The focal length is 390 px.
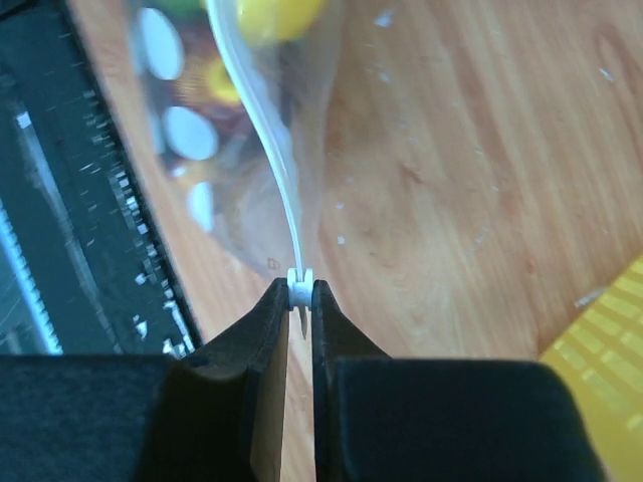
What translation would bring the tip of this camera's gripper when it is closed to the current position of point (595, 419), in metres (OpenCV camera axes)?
(0.144, 0.070, 0.043)

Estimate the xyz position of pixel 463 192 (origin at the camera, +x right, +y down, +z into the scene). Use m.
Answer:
(0.107, -0.034, 0.288)

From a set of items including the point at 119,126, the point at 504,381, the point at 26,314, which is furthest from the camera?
the point at 26,314

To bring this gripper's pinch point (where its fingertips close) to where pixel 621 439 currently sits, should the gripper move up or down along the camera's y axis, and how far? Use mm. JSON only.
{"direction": "down", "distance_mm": 70}

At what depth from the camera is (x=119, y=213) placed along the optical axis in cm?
32.6

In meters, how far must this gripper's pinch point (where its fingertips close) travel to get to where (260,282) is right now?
0.17

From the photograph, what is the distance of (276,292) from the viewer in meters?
0.13

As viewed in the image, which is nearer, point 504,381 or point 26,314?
point 504,381

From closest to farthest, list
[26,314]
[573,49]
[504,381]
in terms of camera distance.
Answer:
[504,381] → [573,49] → [26,314]

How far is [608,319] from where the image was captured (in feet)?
0.79

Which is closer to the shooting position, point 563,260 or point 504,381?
point 504,381

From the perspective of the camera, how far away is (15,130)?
0.33 meters

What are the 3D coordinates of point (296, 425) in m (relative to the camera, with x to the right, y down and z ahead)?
(-0.018, 0.154, 0.320)

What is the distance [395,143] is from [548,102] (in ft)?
0.36

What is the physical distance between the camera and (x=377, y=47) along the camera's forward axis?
0.943 feet

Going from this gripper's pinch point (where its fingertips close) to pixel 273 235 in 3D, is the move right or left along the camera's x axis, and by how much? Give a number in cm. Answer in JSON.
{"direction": "left", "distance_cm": 2.8}

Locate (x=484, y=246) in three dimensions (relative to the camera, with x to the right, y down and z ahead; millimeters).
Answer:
(123, 6, 289)

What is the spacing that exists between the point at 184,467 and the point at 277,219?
0.26 meters

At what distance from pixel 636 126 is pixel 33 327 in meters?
0.51

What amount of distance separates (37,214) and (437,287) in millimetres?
339

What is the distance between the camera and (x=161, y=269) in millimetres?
325

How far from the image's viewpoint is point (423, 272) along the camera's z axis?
29.6 cm

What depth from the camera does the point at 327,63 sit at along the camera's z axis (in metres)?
0.29

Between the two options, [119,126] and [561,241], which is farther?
[119,126]

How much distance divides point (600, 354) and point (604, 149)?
144mm

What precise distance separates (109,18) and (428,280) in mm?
330

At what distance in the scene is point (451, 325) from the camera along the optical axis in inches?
11.67
